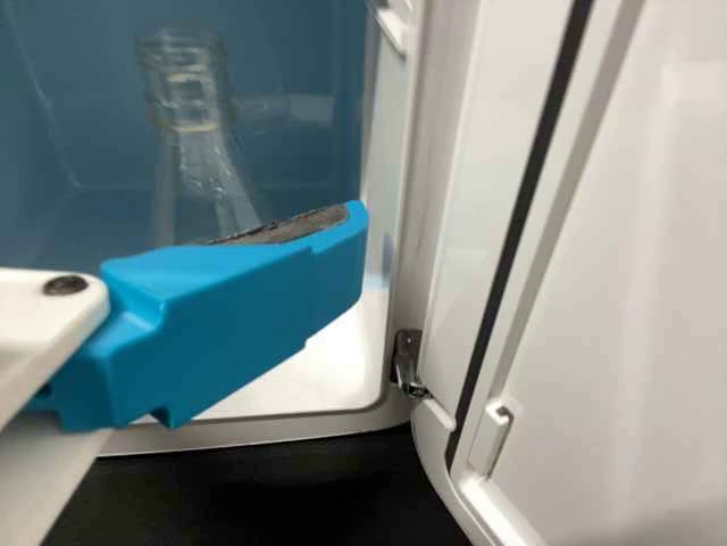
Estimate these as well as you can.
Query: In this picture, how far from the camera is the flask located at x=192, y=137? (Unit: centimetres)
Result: Its depth is about 21.3 cm.
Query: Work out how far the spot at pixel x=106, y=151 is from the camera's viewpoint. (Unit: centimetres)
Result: That's 34.3 cm.
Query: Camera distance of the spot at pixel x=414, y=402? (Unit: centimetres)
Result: It's about 21.7 cm away.
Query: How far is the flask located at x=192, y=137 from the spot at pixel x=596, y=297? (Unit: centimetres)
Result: About 17.1 cm, straight-line.
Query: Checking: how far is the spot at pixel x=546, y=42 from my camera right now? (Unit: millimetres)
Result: Its depth is about 110 mm.
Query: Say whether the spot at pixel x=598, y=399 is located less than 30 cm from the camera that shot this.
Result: yes
